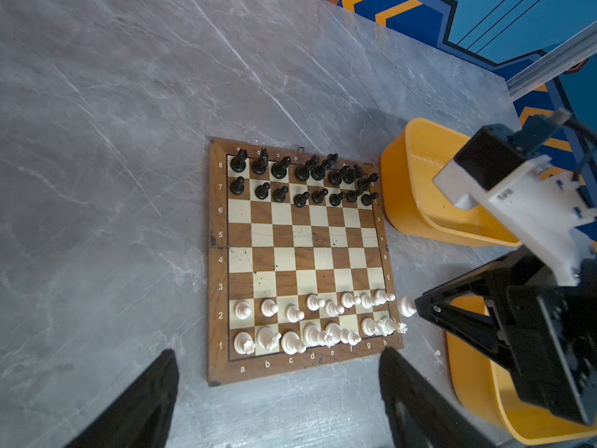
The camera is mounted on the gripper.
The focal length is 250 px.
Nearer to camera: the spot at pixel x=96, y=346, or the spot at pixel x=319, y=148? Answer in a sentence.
Comparing the spot at pixel x=96, y=346 with the spot at pixel x=319, y=148, the nearer to the camera is the spot at pixel x=96, y=346.

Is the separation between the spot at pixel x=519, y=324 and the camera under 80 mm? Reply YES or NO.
NO

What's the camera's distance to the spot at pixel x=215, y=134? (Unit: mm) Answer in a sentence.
The distance between the lens and the spot at pixel x=215, y=134 is 305 mm.

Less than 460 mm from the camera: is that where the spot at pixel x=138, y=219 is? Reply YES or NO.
YES

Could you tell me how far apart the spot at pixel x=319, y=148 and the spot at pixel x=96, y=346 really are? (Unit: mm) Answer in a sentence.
The segment joining the spot at pixel x=319, y=148 and the spot at pixel x=96, y=346 has a length of 334 mm.

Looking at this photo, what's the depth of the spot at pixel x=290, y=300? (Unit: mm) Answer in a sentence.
The scene depth at the spot at pixel x=290, y=300 is 279 mm.

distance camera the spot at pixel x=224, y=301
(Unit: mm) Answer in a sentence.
The spot at pixel x=224, y=301 appears at a camera distance of 248 mm.

